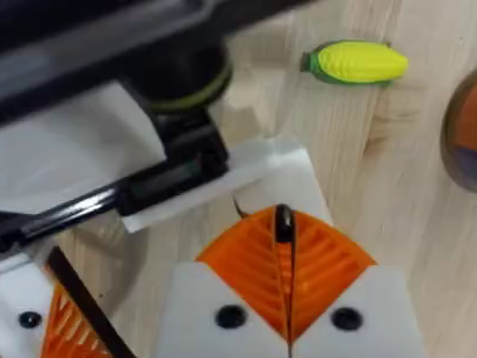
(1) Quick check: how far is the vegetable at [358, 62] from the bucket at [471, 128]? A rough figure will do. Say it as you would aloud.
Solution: twelve centimetres
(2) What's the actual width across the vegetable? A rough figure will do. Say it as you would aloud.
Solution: three centimetres
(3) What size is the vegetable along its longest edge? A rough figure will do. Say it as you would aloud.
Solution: nine centimetres
